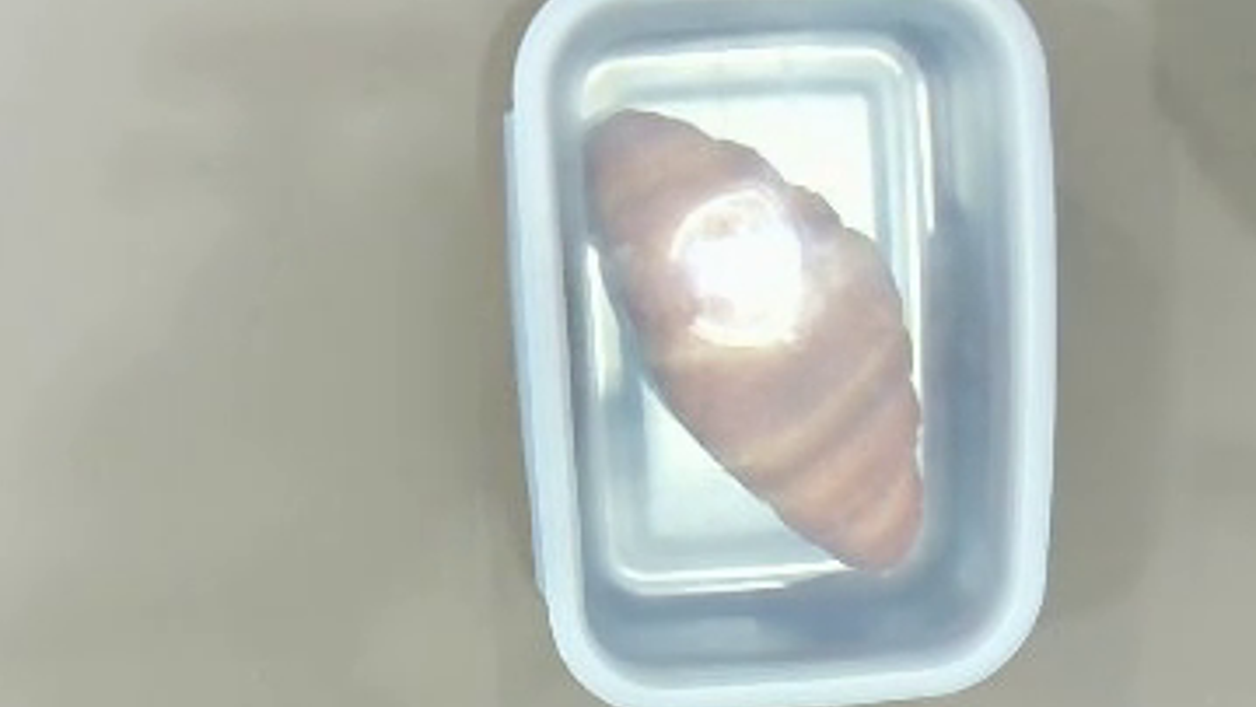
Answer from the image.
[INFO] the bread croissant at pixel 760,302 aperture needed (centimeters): 6.9
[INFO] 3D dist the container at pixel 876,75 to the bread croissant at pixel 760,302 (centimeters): 8.7
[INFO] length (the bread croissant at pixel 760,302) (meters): 0.137
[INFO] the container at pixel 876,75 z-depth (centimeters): 33.5
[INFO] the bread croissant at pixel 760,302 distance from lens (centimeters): 31.0
